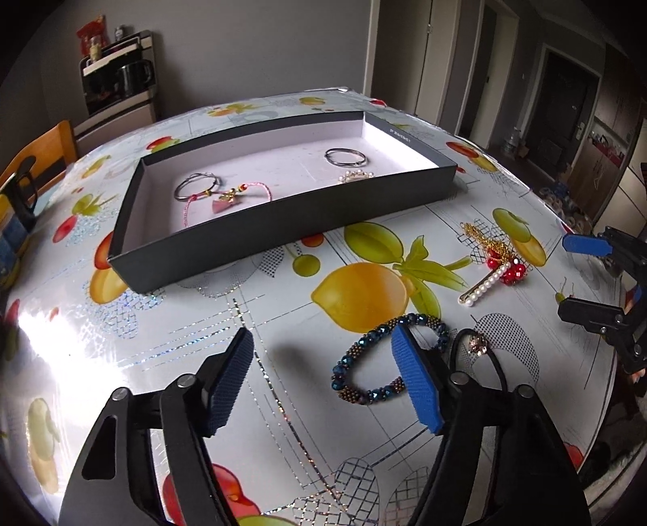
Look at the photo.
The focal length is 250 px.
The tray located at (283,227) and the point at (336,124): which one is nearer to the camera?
The tray located at (283,227) is closest.
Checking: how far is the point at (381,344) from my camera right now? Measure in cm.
Roughly 13.4 cm.
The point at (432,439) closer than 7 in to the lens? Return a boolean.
True
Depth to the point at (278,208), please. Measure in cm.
15.0 cm, roughly.
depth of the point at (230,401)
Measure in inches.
Somewhere near 3.2 in.
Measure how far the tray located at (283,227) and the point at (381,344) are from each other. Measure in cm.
Around 9.8 cm.
